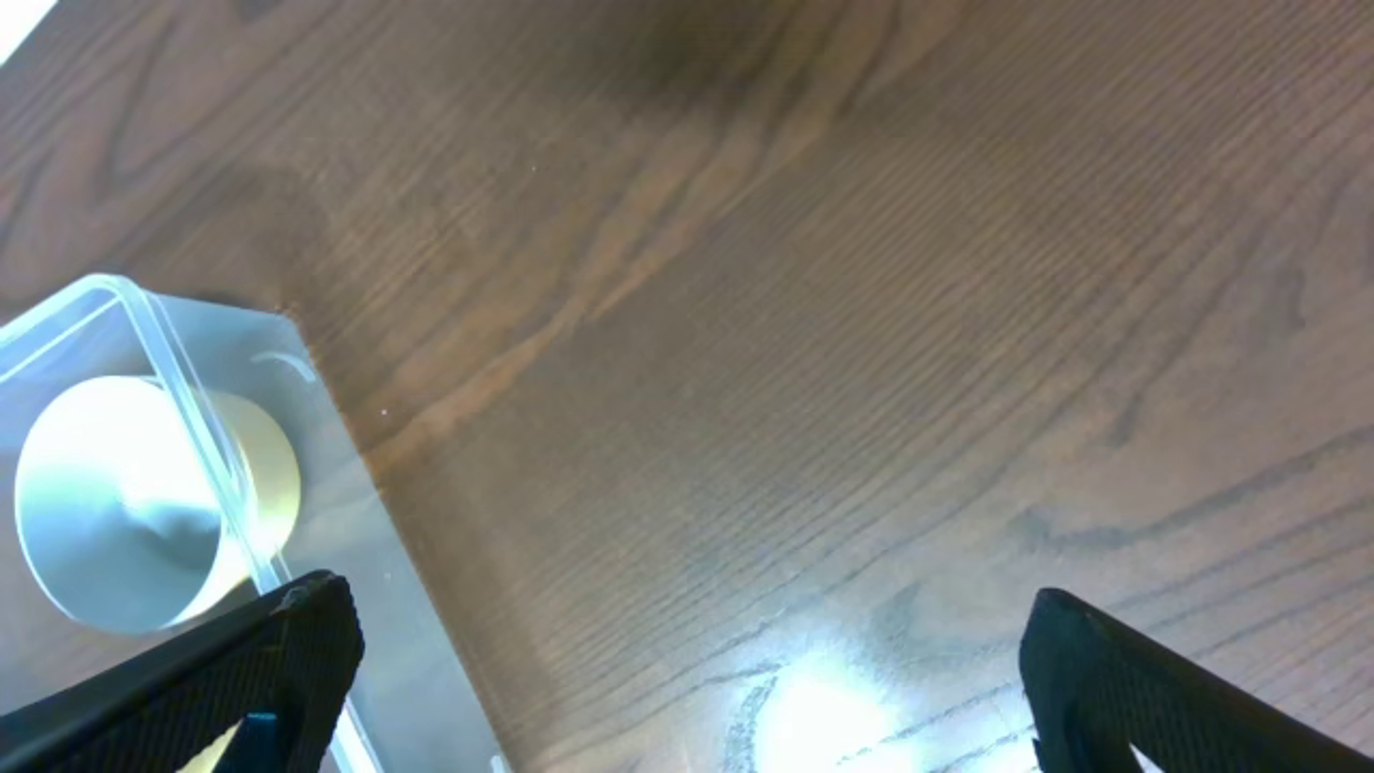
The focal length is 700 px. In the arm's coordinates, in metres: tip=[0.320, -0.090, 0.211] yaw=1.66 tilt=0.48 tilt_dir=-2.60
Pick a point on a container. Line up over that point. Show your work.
Container: pixel (108, 329)
Going straight down, the gripper lands at: (793, 459)
Offset right in the picture: about -0.293 m
Offset up in the picture: about 0.056 m
Picture right, in the arm's axes = (cos(yaw), sin(yaw)) = (cos(1.66), sin(1.66)) = (-0.089, 0.996)
Picture up, in the arm's axes = (-sin(yaw), cos(yaw)) = (-0.996, -0.089)
Move = offset right * picture right + offset up * picture up = -0.293 * (-0.089, 0.996) + 0.056 * (-0.996, -0.089) = (-0.030, -0.297) m
Target = tip + move = (0.320, -0.090) + (-0.030, -0.297) = (0.290, -0.387) m
Length of the move = sqrt((-0.030)^2 + (-0.297)^2) = 0.299 m
Already lined up (within 0.02 m)? 0.299 >= 0.02, so no
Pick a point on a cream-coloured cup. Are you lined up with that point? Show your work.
Cream-coloured cup: pixel (132, 550)
Going straight down, the gripper lands at: (793, 459)
Offset right in the picture: about -0.333 m
Offset up in the picture: about -0.054 m
Picture right, in the arm's axes = (cos(yaw), sin(yaw)) = (cos(1.66), sin(1.66)) = (-0.089, 0.996)
Picture up, in the arm's axes = (-sin(yaw), cos(yaw)) = (-0.996, -0.089)
Move = offset right * picture right + offset up * picture up = -0.333 * (-0.089, 0.996) + (-0.054) * (-0.996, -0.089) = (0.083, -0.327) m
Target = tip + move = (0.320, -0.090) + (0.083, -0.327) = (0.403, -0.417) m
Length of the move = sqrt(0.083^2 + (-0.327)^2) = 0.337 m
Lined up (within 0.02 m)? 0.337 >= 0.02, so no
